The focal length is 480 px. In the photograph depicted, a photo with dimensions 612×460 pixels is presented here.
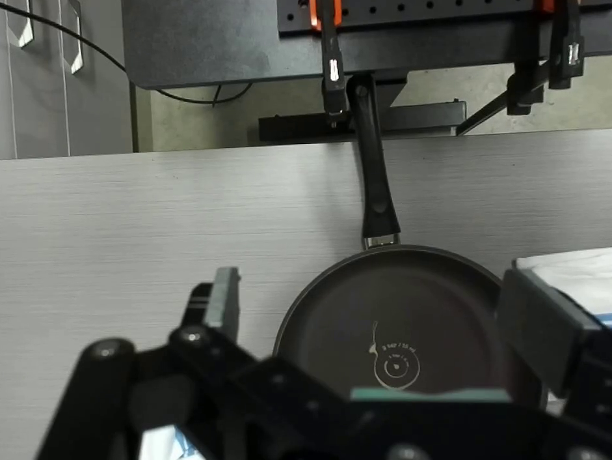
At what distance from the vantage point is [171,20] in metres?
0.57

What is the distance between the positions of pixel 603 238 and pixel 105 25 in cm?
125.1

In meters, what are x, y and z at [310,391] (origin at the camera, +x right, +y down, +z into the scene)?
(0.001, 0.030, 0.089)

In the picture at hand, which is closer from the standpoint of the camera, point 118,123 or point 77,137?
point 77,137

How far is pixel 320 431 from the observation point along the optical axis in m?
0.08

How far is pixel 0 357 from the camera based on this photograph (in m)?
0.66

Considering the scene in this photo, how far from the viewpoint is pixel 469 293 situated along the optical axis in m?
0.60

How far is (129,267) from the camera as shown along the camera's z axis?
25.09 inches

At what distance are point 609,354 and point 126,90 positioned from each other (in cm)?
146.9

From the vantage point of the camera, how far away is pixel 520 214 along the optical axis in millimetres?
604

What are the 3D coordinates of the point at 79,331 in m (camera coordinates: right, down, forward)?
(-0.317, 0.142, 0.647)

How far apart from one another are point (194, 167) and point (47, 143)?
50.7 centimetres

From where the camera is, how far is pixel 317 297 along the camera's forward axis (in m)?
0.60

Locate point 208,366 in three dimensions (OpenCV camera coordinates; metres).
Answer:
(-0.021, 0.029, 0.102)

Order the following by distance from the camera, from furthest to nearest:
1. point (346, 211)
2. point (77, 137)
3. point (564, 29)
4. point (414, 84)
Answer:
point (414, 84)
point (77, 137)
point (346, 211)
point (564, 29)

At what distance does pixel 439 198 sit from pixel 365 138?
131 mm

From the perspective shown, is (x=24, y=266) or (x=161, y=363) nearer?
(x=161, y=363)

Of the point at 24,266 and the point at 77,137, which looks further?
the point at 77,137

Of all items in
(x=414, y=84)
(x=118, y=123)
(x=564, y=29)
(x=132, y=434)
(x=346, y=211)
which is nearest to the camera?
(x=132, y=434)

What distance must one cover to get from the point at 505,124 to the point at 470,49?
107.1 cm

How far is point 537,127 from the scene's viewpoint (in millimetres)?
1510

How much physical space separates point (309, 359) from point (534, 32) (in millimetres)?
468

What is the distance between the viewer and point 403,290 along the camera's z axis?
24.18 inches
